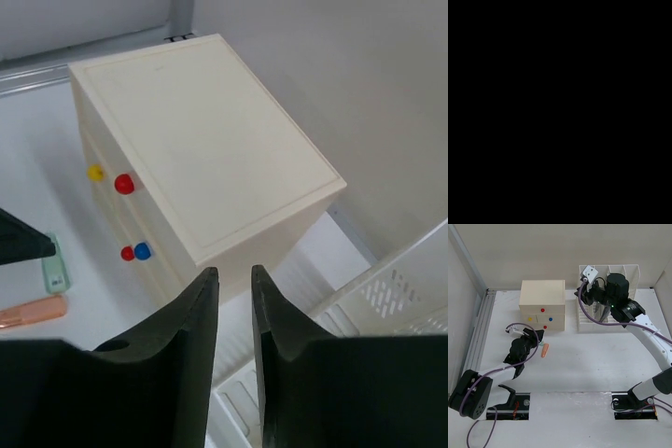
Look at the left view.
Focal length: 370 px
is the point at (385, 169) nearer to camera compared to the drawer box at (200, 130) Nope
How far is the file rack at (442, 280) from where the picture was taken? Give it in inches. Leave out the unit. 14.5
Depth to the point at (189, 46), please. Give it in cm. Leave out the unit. 39.2
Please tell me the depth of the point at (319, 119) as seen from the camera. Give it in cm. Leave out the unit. 59.3
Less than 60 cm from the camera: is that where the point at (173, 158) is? Yep
